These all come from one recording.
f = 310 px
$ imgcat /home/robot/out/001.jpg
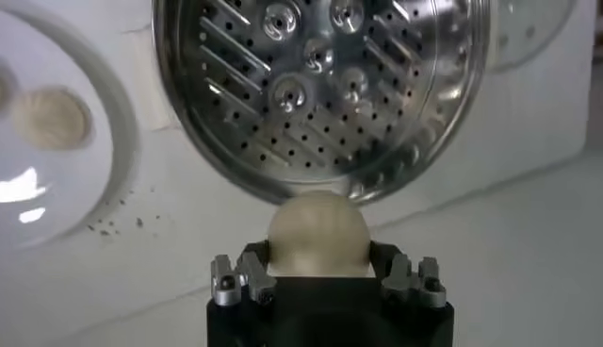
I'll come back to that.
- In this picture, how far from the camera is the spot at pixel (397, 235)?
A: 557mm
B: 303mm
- A
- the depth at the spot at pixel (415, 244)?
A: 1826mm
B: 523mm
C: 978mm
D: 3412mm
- B
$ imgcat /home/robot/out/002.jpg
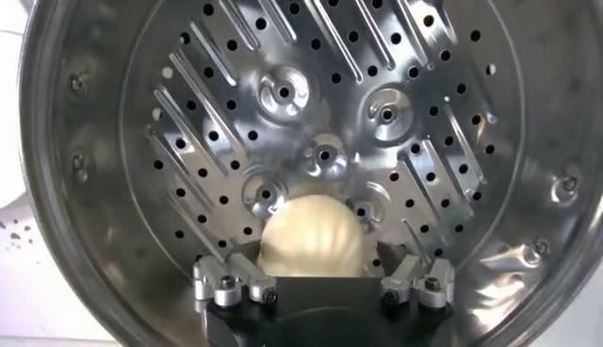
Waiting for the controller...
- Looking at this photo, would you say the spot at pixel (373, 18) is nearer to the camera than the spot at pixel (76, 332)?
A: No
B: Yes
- B
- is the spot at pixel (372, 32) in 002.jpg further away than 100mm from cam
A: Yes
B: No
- A
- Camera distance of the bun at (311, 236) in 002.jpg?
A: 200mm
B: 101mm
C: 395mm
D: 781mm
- A
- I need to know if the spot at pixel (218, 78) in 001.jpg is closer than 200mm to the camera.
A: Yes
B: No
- B
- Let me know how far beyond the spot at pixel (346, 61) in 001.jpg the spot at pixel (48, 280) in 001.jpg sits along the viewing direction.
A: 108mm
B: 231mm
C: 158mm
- C
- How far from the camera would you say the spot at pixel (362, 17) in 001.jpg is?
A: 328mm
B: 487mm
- A
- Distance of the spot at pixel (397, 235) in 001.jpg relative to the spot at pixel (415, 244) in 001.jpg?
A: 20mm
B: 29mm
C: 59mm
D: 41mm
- D
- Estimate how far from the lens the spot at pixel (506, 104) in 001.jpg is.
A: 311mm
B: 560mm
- B
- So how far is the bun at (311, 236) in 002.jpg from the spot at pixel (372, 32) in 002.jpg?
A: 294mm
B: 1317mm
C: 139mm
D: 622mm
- C
